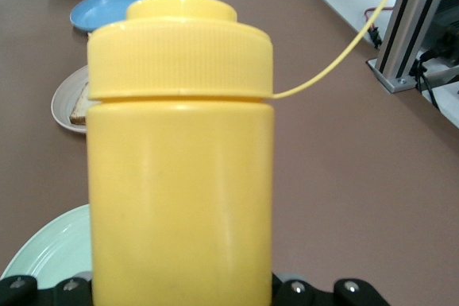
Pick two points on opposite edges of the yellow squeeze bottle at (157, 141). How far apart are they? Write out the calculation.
Actual span: about 5.4 cm
Endpoints: (87, 141), (271, 141)
Span in pixels = 271 - 87 = 184 px
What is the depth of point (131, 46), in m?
0.078
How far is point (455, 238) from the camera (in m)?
0.327
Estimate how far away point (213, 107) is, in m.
0.079
